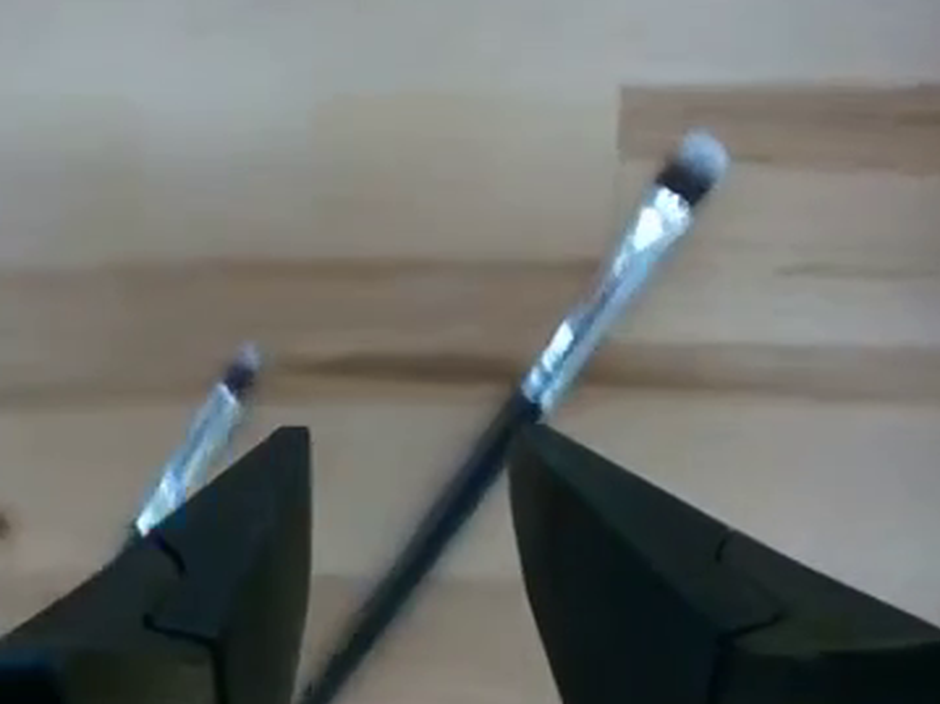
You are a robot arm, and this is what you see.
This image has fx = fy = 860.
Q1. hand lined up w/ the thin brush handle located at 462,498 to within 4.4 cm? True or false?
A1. True

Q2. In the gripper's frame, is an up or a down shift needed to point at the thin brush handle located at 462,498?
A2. Down

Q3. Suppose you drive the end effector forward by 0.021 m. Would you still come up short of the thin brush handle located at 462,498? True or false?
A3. True

